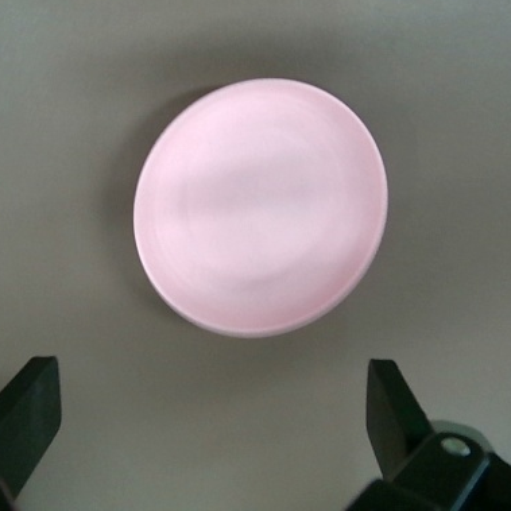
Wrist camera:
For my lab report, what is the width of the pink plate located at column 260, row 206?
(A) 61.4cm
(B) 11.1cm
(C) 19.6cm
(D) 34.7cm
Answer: C
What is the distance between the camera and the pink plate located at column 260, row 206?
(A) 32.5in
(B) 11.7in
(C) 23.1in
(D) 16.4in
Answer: D
